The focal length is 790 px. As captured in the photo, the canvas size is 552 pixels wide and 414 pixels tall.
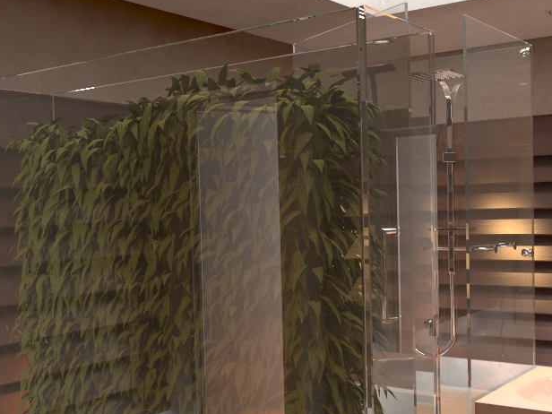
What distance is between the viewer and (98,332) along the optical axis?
2213mm

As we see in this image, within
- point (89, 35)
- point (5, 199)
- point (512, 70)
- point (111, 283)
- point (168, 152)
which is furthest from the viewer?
point (89, 35)

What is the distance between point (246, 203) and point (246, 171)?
0.08m

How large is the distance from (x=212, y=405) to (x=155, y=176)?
61 centimetres

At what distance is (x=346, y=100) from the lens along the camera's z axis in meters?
1.74

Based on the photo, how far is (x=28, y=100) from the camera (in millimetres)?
2369

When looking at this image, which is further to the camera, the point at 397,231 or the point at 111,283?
the point at 111,283

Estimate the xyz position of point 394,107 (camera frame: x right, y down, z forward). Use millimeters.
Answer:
(268, -223, 1818)

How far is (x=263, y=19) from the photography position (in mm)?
4759

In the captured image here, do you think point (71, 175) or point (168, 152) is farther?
point (71, 175)

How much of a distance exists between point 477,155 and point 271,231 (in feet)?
6.57

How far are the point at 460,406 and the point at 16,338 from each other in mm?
2865

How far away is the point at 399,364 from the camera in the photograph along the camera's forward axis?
71.5 inches

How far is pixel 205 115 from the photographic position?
197 centimetres

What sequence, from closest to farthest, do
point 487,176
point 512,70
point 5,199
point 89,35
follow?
point 5,199
point 487,176
point 512,70
point 89,35

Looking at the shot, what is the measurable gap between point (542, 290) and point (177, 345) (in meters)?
4.38

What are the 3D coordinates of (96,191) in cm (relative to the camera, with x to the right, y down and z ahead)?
(-50, -4, 221)

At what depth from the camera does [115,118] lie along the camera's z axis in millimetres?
2156

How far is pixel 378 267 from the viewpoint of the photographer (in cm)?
174

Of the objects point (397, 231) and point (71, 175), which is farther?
point (71, 175)

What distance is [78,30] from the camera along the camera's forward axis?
4.29 metres

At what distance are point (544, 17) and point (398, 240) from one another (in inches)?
143

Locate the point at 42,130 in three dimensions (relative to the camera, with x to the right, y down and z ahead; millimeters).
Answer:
(-688, -225, 2333)
